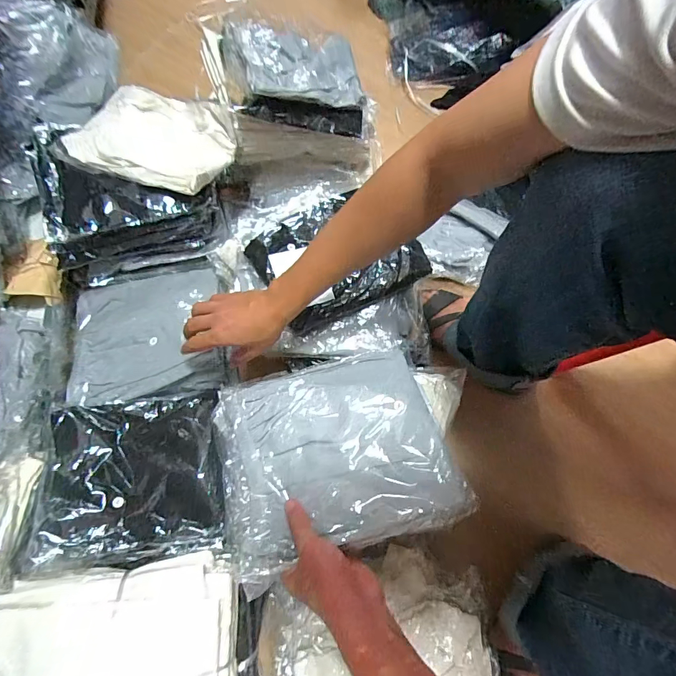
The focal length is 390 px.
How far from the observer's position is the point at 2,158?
0.651 meters

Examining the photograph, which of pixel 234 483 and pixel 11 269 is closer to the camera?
pixel 234 483

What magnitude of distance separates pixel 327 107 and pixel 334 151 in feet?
0.329

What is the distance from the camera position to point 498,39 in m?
0.854

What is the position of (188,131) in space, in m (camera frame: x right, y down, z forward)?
(-0.241, -0.331, 0.626)

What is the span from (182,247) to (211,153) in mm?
162

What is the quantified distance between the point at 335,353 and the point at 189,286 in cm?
28.0

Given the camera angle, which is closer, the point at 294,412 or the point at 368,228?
the point at 368,228

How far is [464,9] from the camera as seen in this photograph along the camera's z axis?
85.8cm

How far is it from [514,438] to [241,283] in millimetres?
545

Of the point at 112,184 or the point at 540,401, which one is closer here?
the point at 112,184

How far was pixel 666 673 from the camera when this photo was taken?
0.771 feet

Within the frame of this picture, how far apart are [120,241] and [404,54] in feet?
2.506

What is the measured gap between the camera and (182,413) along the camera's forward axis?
56.9 centimetres

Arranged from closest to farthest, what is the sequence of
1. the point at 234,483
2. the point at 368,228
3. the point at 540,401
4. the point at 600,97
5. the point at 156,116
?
the point at 600,97 < the point at 368,228 < the point at 234,483 < the point at 156,116 < the point at 540,401

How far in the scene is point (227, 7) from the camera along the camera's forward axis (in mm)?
1040

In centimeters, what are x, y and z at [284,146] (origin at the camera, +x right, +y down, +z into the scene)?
(-9.5, -34.0, 69.1)

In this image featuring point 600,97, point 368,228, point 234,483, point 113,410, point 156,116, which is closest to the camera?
point 600,97

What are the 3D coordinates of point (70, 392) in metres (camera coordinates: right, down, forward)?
(-0.421, 0.086, 0.612)

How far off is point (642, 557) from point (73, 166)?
3.371 ft

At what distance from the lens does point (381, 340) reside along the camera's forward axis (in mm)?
605

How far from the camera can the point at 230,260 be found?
0.666 meters

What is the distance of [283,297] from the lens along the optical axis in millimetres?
483
